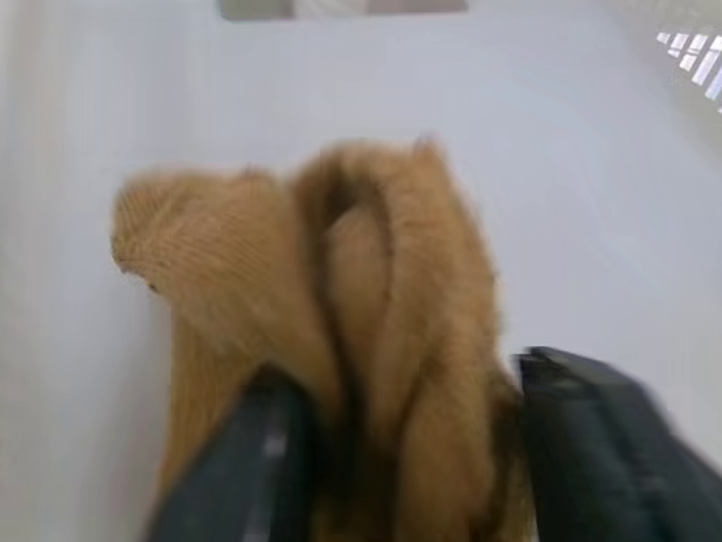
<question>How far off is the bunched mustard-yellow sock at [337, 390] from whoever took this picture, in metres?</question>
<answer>Around 0.082 m.</answer>
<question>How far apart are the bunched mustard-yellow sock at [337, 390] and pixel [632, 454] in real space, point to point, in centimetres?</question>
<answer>Around 3.7 cm.</answer>
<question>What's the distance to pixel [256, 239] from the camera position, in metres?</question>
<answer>Around 0.085 m.</answer>
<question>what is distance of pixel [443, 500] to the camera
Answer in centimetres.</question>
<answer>Around 7.4 cm.</answer>
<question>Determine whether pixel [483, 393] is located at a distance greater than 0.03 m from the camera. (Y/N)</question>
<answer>Y.</answer>
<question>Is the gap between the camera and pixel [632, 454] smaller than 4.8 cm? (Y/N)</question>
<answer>N.</answer>
